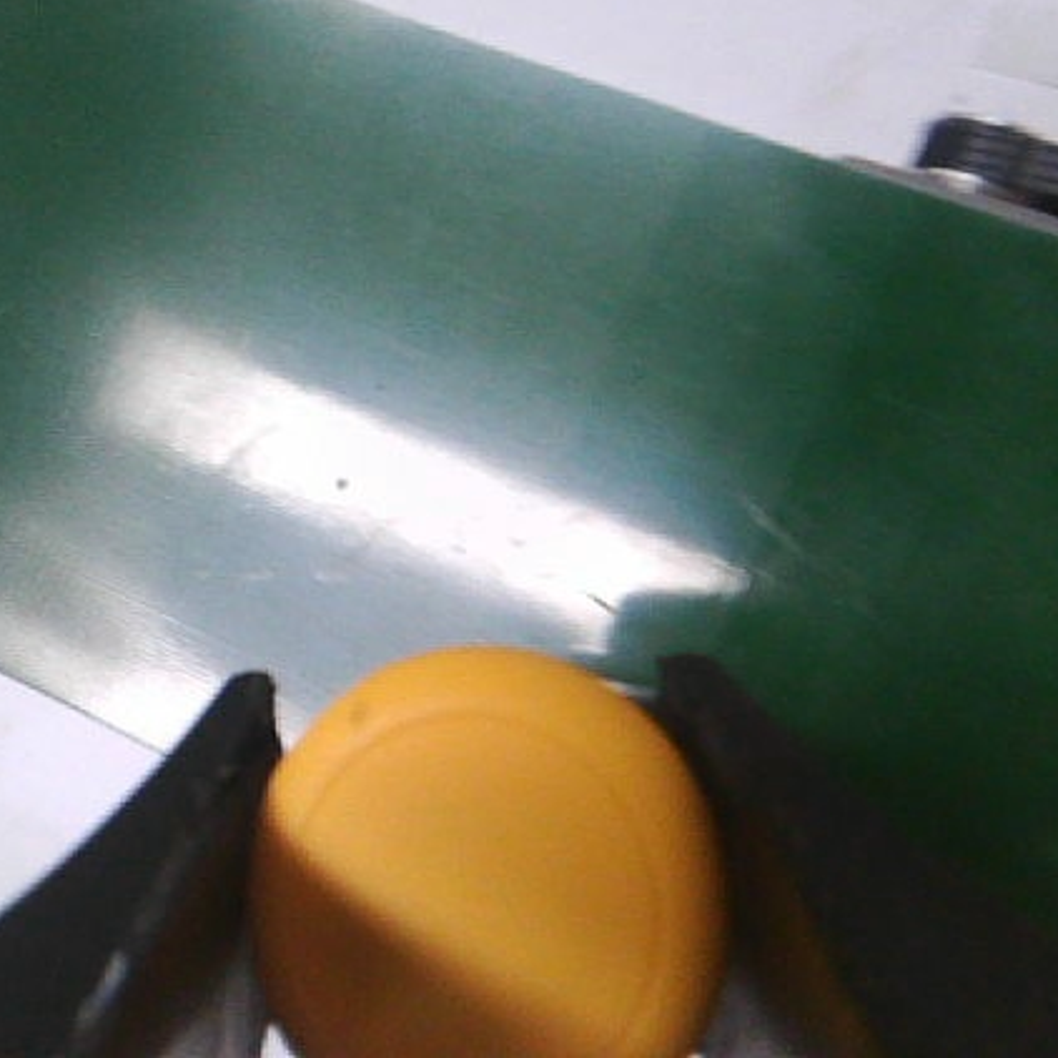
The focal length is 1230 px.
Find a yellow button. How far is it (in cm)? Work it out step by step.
Position in the image: (492, 871)
Edge pixels: (256, 852), (718, 852)
Span in pixels = 718 − 256 = 462 px
Real span ≈ 3.3 cm
Distance = focal length × real span / span in pixels = 1230 × 3.3 / 462 = 8.8 cm
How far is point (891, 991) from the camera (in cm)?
6.4
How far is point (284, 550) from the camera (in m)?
0.233
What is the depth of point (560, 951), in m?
0.084
